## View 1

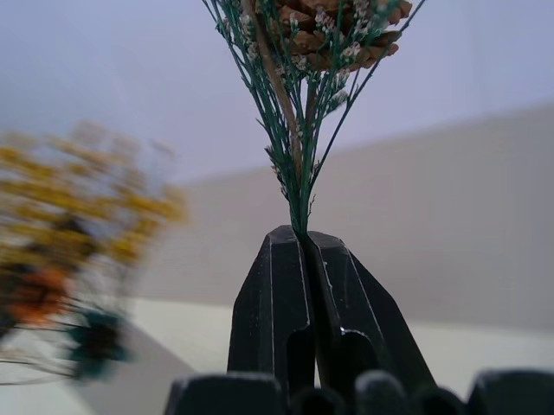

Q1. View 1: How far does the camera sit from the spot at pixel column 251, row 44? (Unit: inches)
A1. 3.7 inches

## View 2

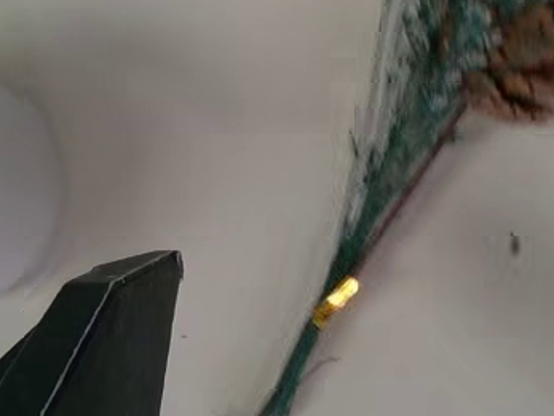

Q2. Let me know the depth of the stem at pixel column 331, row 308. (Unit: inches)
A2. 7.2 inches

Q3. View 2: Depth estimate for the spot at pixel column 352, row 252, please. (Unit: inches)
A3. 7.2 inches

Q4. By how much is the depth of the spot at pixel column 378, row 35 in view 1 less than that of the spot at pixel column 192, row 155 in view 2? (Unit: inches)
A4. 4.1 inches

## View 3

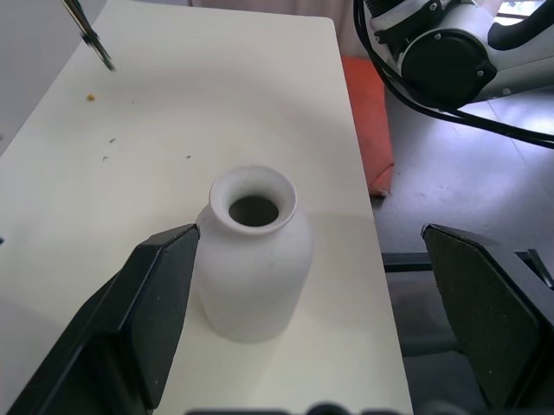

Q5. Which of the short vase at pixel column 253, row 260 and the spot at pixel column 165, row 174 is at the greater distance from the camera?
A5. the spot at pixel column 165, row 174

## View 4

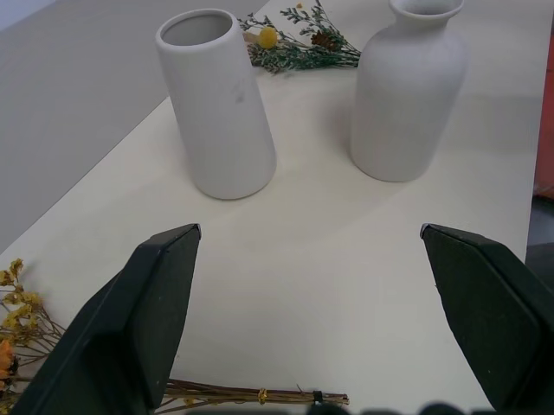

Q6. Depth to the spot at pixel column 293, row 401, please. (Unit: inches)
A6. 8.1 inches

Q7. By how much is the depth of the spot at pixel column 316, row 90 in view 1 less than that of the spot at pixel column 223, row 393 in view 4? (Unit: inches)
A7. 4.5 inches

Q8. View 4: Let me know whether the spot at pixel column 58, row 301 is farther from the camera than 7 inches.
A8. yes

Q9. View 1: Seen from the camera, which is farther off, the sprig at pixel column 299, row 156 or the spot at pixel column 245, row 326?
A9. the sprig at pixel column 299, row 156

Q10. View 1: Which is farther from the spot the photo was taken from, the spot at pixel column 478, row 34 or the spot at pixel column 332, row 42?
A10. the spot at pixel column 478, row 34

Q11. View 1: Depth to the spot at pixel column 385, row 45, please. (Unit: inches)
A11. 3.8 inches

